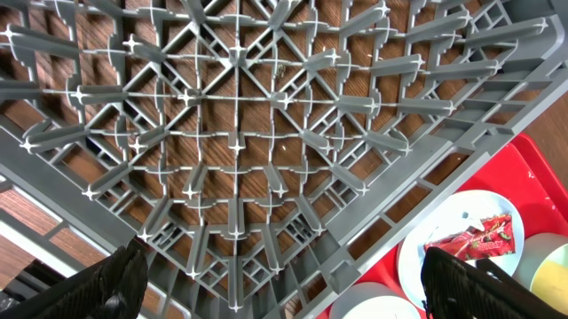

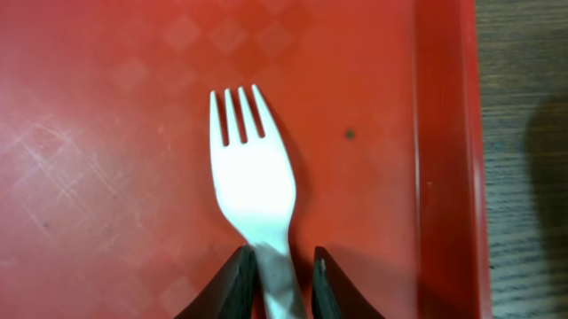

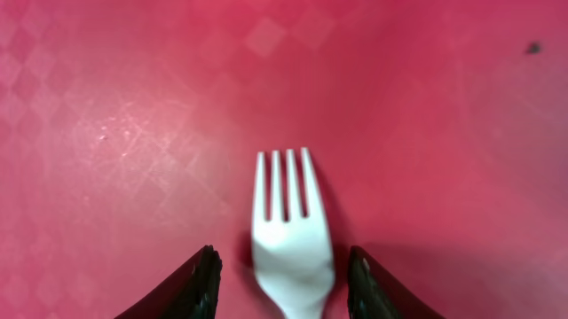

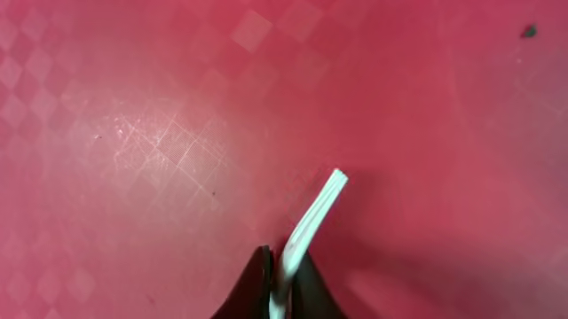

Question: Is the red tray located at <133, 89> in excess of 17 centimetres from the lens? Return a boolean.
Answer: false

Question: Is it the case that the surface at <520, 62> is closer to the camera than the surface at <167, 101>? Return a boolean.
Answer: true

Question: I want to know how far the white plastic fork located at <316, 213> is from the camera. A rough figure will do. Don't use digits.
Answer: ten centimetres

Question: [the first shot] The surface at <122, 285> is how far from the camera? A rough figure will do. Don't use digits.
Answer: eight centimetres

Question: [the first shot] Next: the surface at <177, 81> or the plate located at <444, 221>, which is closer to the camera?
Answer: the surface at <177, 81>

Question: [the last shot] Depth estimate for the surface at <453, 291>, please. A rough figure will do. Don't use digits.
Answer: nine centimetres

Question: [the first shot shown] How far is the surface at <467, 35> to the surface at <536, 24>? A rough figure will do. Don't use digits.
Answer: seven centimetres

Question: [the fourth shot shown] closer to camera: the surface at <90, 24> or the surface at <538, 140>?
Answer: the surface at <538, 140>

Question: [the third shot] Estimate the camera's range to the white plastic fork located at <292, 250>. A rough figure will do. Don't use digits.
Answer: nine centimetres

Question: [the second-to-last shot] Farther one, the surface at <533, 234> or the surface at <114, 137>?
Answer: the surface at <114, 137>

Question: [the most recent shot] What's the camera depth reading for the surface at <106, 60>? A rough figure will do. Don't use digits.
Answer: twelve centimetres

